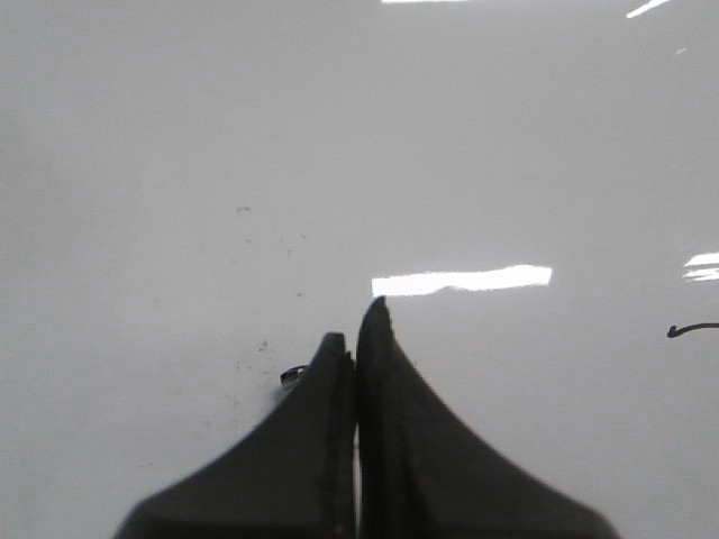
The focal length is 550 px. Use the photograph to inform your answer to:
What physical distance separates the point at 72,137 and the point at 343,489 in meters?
0.38

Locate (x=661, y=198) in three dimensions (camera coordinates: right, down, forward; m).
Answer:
(0.213, -0.033, 0.394)

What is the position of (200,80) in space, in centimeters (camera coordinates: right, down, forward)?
(-11.2, -11.5, 38.7)

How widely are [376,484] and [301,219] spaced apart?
30.2 centimetres

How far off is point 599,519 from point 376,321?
0.06 meters

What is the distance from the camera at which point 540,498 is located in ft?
0.21

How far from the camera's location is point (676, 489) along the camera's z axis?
0.37 m

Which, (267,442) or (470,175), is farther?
(470,175)

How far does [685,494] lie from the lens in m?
0.37

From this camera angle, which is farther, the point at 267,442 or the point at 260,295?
the point at 260,295

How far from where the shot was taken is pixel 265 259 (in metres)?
0.37

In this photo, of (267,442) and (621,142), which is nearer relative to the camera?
(267,442)

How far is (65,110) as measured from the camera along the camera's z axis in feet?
1.25

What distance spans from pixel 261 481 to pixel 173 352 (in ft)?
1.06

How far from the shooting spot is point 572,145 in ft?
1.29

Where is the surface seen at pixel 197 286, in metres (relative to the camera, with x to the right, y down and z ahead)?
(-0.109, 0.028, 0.370)

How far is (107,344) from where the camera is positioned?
36.3 cm

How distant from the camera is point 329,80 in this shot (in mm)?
391

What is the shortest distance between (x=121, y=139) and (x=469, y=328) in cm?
27.1

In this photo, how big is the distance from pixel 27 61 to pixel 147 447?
0.28 metres

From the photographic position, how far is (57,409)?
357mm

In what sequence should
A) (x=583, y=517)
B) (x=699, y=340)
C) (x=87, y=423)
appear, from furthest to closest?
(x=699, y=340) → (x=87, y=423) → (x=583, y=517)

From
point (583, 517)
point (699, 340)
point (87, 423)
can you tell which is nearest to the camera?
point (583, 517)
